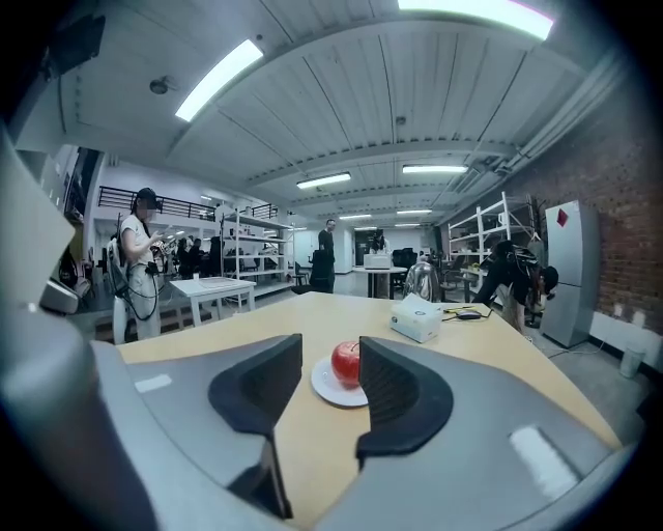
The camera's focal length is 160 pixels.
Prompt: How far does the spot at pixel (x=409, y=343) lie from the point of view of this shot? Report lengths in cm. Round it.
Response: 37 cm.

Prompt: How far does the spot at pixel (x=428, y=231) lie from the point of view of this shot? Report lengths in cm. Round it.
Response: 470 cm.

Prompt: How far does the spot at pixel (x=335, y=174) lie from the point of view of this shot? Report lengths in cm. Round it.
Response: 277 cm.

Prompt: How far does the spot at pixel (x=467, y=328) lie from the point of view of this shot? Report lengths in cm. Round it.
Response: 39 cm.

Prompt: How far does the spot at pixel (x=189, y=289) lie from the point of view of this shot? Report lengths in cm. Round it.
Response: 92 cm.

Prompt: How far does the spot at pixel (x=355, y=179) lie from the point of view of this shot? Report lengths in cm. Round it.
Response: 359 cm.

